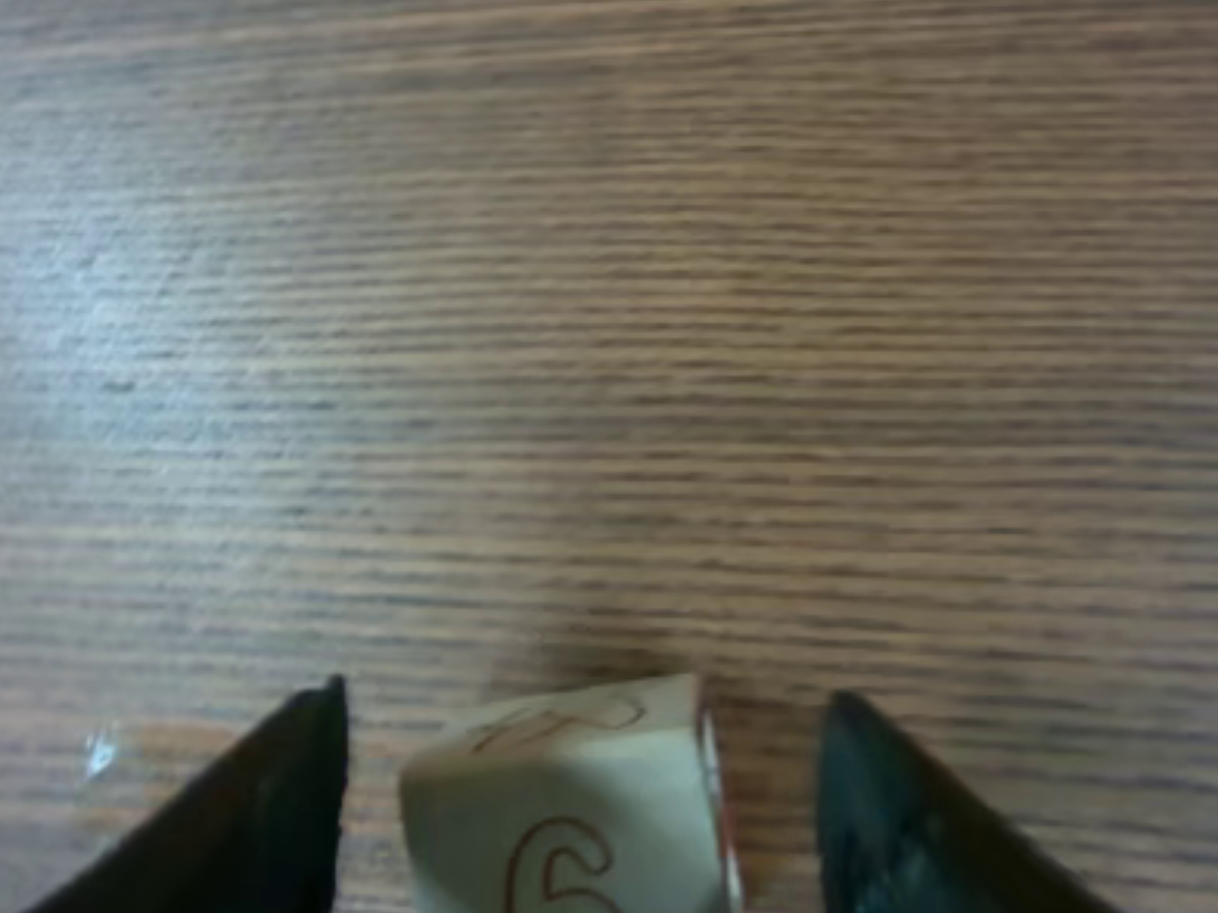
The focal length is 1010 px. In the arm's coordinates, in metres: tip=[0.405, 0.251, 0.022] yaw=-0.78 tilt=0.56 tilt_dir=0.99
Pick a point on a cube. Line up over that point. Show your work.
Cube: pixel (567, 824)
Going straight down, the gripper lands at: (578, 739)
Offset right in the image ~ 0.001 m
Offset up in the image ~ -0.006 m
Image right, in the arm's axes = (cos(yaw), sin(yaw)) = (cos(-0.78), sin(-0.78)) = (0.711, -0.703)
Image up, in the arm's axes = (-sin(yaw), cos(yaw)) = (0.703, 0.711)
Move = offset right * image right + offset up * image up = 0.001 * (0.711, -0.703) + (-0.006) * (0.703, 0.711) = (-0.004, -0.005) m
Target = tip + move = (0.405, 0.251) + (-0.004, -0.005) = (0.401, 0.246) m
Length of the move = sqrt((-0.004)**2 + (-0.005)**2) = 0.006 m
Lined up before the move (within 0.02 m)? 0.006 < 0.02, so yes
